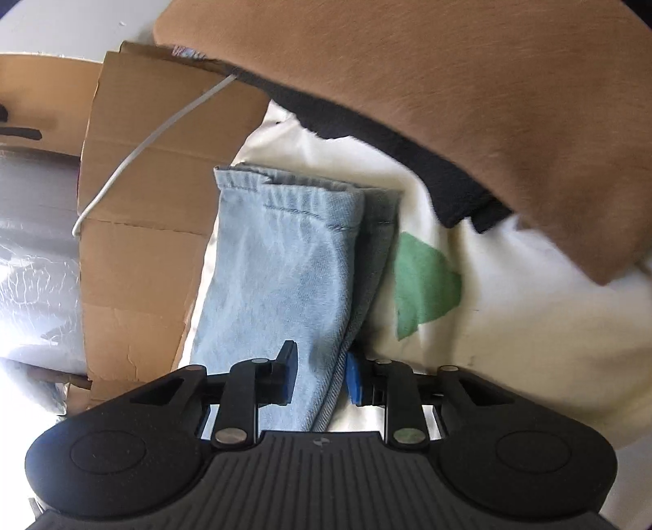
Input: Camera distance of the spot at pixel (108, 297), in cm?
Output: 46 cm
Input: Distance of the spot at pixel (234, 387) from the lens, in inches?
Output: 3 in
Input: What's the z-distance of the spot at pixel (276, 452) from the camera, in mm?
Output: 54 mm
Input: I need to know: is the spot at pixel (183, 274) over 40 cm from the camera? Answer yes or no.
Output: yes
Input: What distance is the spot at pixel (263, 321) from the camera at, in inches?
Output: 8 in
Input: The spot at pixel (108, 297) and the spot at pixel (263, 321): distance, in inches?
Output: 18 in
